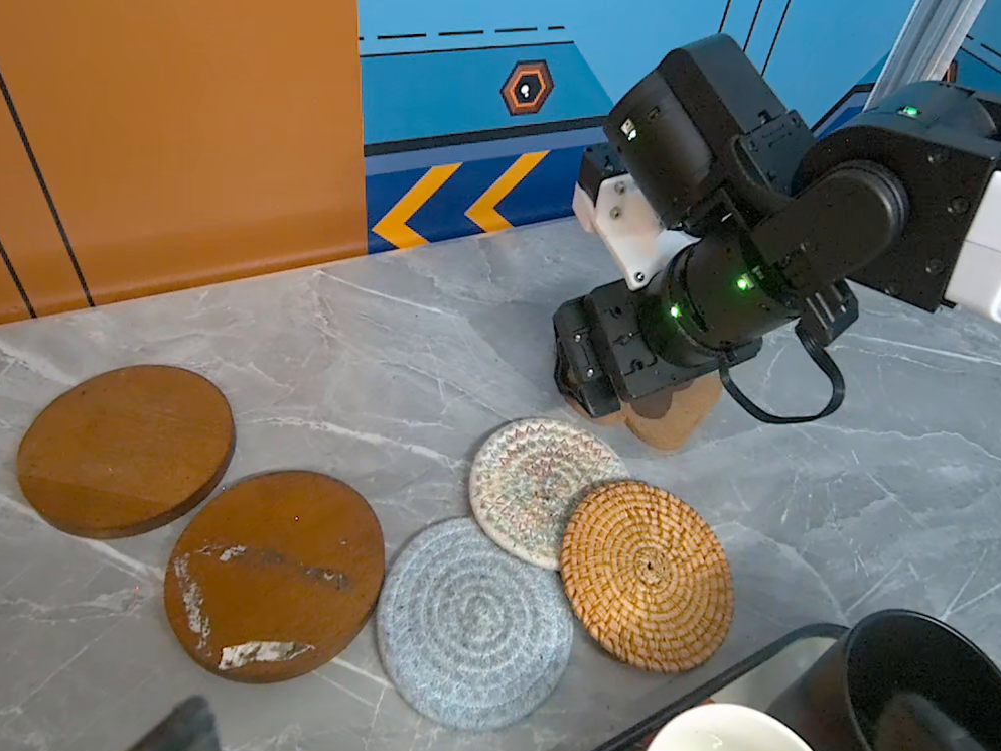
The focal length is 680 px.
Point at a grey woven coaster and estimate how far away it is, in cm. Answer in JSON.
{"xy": [472, 617], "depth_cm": 36.9}
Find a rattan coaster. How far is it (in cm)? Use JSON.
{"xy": [648, 571], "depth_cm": 39.7}
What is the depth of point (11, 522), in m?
0.364
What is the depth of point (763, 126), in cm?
29.8
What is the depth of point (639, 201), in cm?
40.9
